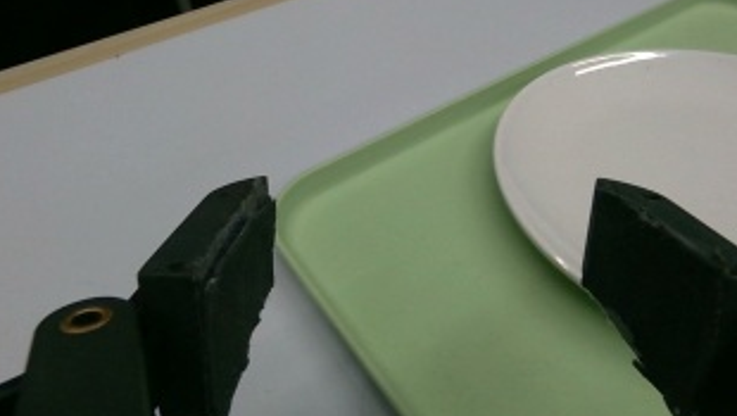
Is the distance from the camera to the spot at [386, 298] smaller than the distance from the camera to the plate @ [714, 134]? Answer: yes
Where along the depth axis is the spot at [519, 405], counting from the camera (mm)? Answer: approx. 182 mm
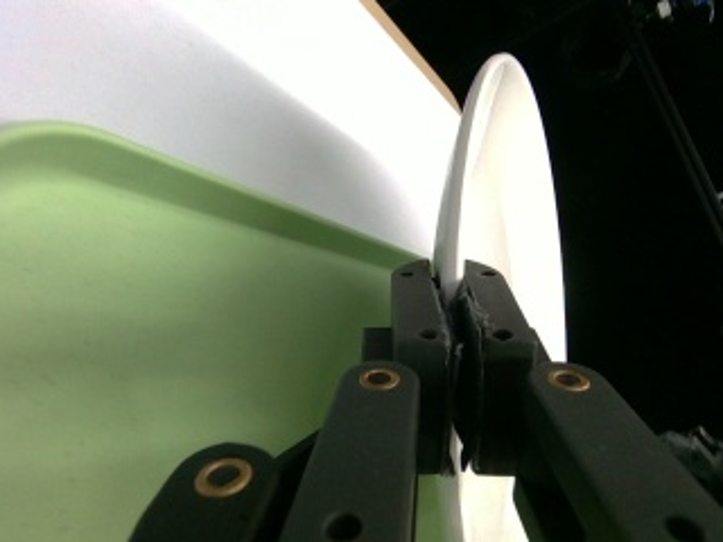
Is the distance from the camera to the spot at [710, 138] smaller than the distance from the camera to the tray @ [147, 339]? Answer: no
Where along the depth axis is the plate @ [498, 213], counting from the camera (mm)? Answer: approx. 235 mm
